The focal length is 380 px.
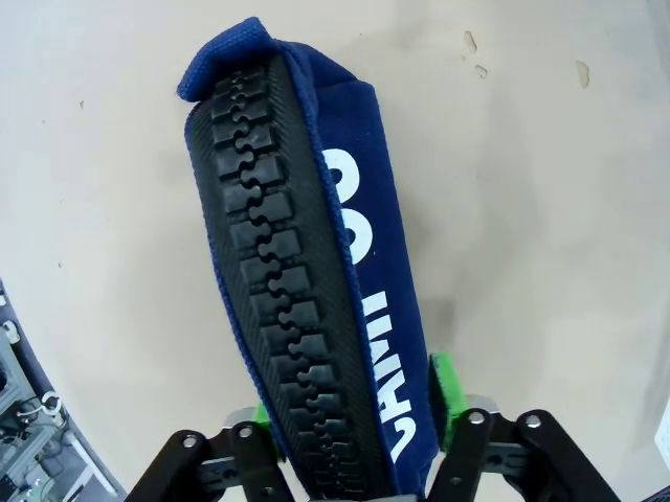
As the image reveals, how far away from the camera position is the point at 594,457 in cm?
21.2

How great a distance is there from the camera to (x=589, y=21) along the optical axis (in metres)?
0.125

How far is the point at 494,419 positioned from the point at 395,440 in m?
0.088

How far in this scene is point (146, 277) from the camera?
0.602ft

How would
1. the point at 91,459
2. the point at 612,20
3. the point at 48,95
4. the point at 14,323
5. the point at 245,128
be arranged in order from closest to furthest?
1. the point at 245,128
2. the point at 612,20
3. the point at 48,95
4. the point at 14,323
5. the point at 91,459

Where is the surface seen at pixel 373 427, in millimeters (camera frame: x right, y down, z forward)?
(10, 42, 87)

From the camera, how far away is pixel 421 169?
15.7 cm

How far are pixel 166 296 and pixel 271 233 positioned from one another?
134mm

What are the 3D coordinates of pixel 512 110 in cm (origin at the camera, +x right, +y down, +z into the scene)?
(7.8, -6.4, 14.5)

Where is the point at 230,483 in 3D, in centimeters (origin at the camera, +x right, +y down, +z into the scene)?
(-3.0, 6.6, 9.3)

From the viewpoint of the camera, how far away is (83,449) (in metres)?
1.573

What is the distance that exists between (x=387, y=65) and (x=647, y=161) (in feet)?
0.471

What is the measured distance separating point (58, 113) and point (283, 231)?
0.176m

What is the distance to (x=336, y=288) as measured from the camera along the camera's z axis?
0.081 metres

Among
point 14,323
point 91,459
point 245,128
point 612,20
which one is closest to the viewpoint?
point 245,128

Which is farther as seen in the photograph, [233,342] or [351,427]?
[233,342]

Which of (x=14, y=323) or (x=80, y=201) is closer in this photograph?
(x=80, y=201)

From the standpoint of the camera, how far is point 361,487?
0.091 m

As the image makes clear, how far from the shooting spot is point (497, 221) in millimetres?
162

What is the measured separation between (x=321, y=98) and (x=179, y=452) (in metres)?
0.125

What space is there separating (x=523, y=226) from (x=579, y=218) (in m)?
0.032

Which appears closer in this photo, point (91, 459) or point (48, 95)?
point (48, 95)

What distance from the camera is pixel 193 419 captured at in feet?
0.706
